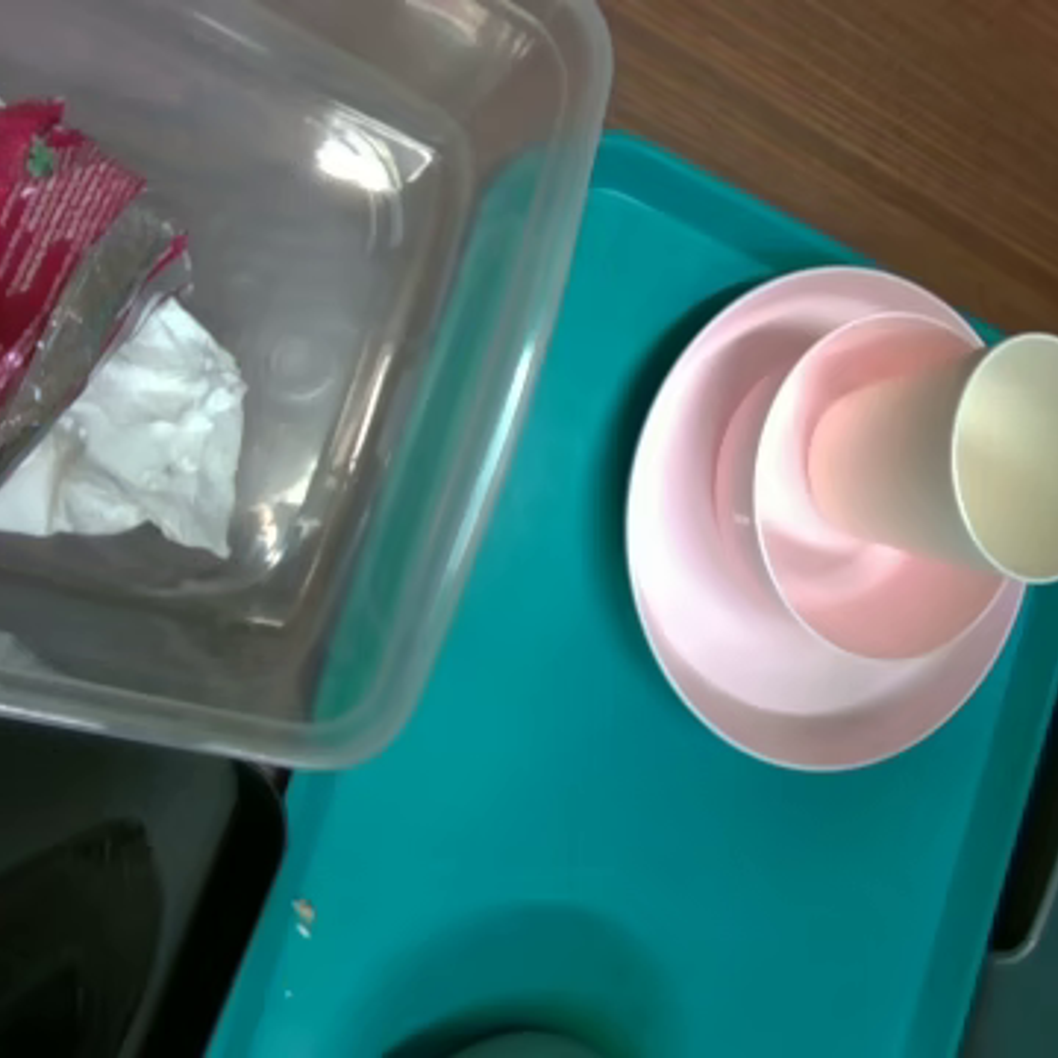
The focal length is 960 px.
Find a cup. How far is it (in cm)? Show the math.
Position in the image: (965, 451)
Endpoints: (940, 556), (995, 348)
Size in pixels = √((995 − 940)² + (556 − 348)²) = 215 px
Physical size ≈ 6.6 cm
Distance = focal length × physical size ÷ size in pixels = 960 × 6.6 ÷ 215 = 29.5 cm
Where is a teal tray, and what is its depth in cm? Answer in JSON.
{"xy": [601, 883], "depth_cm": 34.8}
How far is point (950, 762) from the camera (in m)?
0.413
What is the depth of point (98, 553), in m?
0.268
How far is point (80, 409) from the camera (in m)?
0.238
